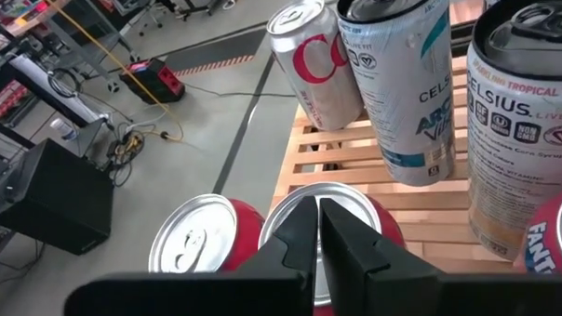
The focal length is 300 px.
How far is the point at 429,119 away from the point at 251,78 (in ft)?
7.424

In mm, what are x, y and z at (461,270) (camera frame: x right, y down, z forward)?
(121, 76, 196)

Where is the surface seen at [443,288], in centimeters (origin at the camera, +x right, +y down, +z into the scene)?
(1.9, 1.5, 3.4)

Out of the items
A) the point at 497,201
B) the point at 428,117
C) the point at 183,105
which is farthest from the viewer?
the point at 183,105

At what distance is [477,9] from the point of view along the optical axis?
1.856ft

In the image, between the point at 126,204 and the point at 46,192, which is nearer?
the point at 46,192

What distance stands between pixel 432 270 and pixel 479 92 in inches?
3.24

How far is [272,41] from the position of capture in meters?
0.260

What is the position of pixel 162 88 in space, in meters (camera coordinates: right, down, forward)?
(-1.000, -0.585, 2.564)

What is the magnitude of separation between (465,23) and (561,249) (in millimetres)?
601

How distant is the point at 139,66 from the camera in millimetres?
2494

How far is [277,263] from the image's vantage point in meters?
0.060

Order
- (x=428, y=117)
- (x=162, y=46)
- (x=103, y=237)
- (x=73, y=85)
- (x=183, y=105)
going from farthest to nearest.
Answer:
(x=162, y=46) → (x=73, y=85) → (x=183, y=105) → (x=103, y=237) → (x=428, y=117)

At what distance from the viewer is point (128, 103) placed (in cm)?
305.9

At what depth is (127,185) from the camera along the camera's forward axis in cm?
223.3

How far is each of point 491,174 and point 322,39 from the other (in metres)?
0.165

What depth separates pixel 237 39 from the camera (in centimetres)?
286.9

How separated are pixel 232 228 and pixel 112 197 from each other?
95.05 inches

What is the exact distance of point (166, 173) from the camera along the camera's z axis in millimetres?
2106

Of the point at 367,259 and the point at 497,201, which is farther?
the point at 497,201

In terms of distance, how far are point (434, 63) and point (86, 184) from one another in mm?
2377

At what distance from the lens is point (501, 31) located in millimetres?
105

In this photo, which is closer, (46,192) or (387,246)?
(387,246)
